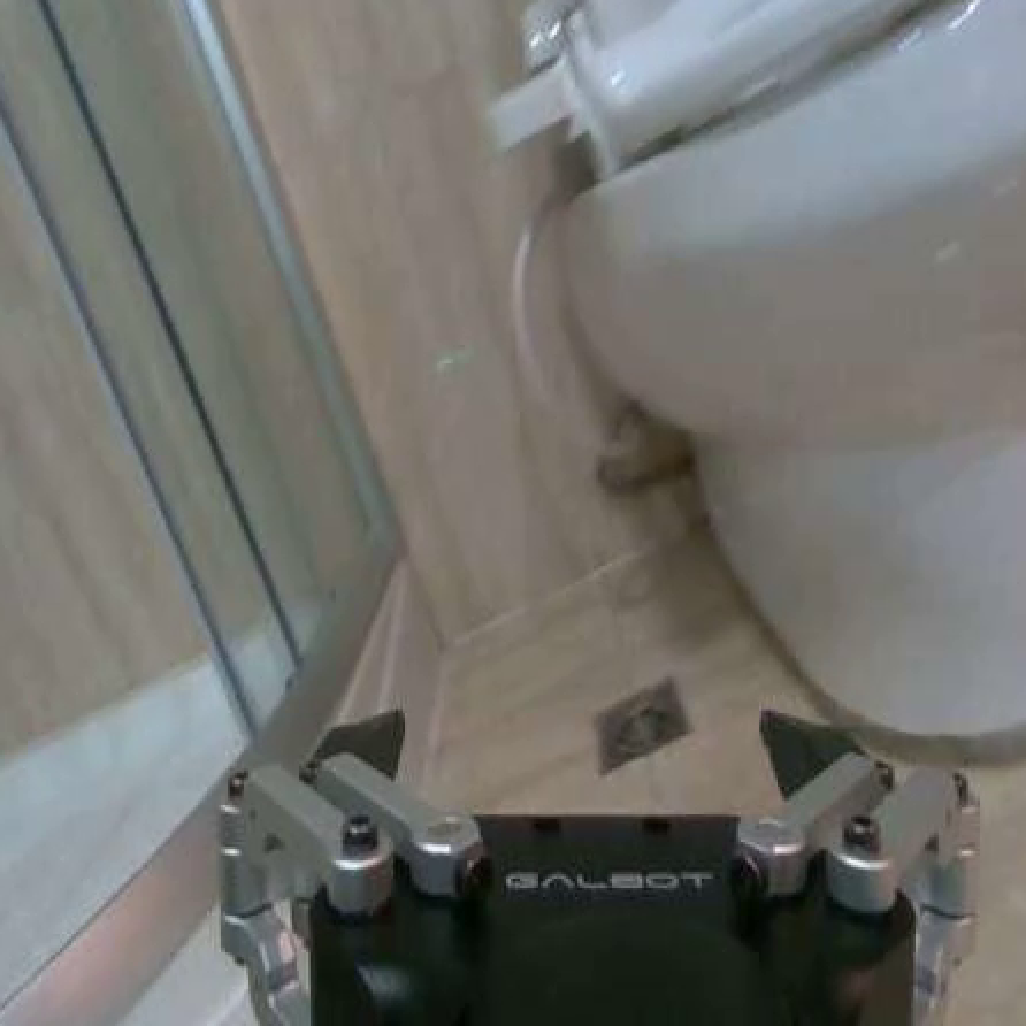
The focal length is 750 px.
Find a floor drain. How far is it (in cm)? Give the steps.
Location: (633, 728)
Opposite edges: (598, 744), (682, 705)
Apparent size = √((682 − 598)² + (744 − 705)²) = 93 px
Actual size ≈ 9.8 cm
Distance from the camera = focal length × actual size / apparent size = 750 × 9.8 / 93 = 79.0 cm
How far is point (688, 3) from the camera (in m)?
0.710
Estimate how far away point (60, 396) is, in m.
1.087
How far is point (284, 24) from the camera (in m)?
1.022
